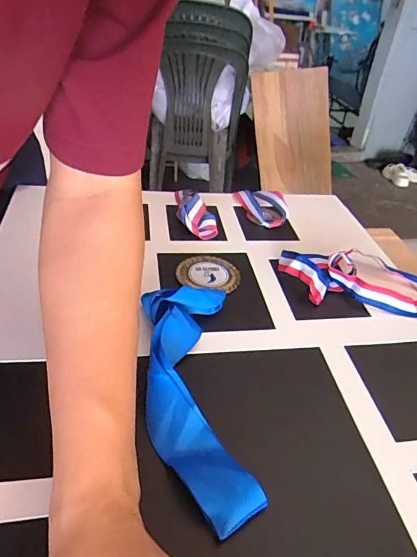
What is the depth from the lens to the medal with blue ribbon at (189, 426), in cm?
38.6
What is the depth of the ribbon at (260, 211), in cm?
62.2
